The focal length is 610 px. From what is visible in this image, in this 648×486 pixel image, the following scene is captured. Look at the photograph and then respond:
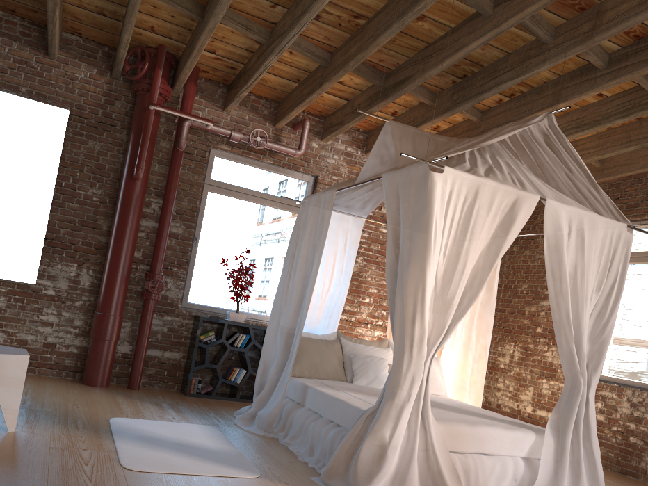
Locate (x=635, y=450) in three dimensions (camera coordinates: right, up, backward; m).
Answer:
(3.13, -2.07, -5.87)

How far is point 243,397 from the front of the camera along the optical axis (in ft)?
21.9

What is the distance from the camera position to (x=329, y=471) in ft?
12.3

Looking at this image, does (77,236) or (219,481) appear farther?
(77,236)

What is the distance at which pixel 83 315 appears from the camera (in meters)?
6.25

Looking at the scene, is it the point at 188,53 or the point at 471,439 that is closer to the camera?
the point at 471,439

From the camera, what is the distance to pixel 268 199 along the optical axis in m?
7.18

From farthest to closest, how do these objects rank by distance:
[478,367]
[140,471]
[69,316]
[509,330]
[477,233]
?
[509,330] → [69,316] → [478,367] → [477,233] → [140,471]

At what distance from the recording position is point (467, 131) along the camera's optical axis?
6.68 metres

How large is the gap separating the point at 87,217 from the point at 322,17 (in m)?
3.05

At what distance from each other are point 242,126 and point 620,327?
4.71m

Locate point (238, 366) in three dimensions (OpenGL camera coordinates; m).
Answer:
(-0.96, -1.39, -6.85)

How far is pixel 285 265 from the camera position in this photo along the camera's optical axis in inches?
224

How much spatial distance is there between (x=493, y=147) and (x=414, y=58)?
1375 millimetres

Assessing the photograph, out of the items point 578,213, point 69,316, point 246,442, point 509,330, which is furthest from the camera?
point 509,330

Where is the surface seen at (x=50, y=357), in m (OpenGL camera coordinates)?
(-2.72, -1.14, -6.12)

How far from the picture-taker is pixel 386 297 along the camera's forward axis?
761 cm

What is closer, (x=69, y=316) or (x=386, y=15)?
(x=386, y=15)

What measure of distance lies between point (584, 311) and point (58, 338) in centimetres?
490

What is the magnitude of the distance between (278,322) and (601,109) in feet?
11.8

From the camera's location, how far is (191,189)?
22.1 feet

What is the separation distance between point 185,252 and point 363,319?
229 centimetres

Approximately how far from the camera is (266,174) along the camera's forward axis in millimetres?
7182
